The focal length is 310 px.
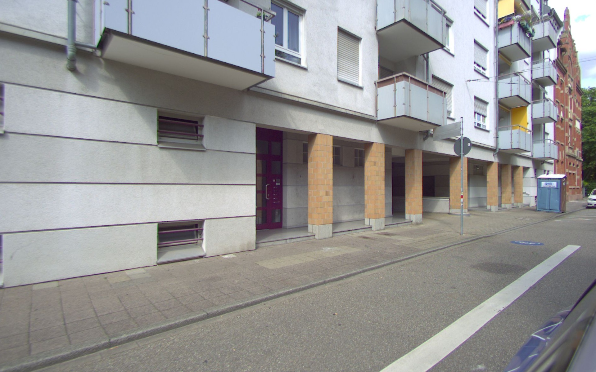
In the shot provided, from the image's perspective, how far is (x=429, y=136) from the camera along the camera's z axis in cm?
1247

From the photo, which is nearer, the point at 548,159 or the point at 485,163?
the point at 485,163

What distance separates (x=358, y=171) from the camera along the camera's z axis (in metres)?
11.6

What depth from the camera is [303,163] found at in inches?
386

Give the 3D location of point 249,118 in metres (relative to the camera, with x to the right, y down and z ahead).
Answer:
(-1.02, -1.39, 6.96)

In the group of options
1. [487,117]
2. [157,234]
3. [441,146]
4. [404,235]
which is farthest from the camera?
[487,117]

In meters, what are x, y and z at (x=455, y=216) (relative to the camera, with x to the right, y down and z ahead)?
(7.27, 1.49, 13.85)

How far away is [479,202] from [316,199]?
15.4 m

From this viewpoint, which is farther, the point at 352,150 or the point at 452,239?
the point at 352,150

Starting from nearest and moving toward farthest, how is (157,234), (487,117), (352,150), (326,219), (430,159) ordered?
(157,234) → (326,219) → (352,150) → (487,117) → (430,159)

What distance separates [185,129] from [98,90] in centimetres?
163

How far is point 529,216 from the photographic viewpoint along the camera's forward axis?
606 inches

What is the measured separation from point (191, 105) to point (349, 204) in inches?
272

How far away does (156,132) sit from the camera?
579 cm

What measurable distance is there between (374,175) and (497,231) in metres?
4.66

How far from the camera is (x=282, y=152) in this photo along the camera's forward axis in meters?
9.54

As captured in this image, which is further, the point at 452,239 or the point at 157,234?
the point at 452,239

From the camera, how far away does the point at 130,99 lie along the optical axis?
5409 millimetres

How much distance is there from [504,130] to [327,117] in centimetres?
1408

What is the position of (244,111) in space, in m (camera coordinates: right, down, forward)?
(-1.12, -1.53, 6.90)

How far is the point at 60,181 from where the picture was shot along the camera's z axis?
15.7ft

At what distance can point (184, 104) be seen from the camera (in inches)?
237

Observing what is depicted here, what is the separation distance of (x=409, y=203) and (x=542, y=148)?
56.7ft
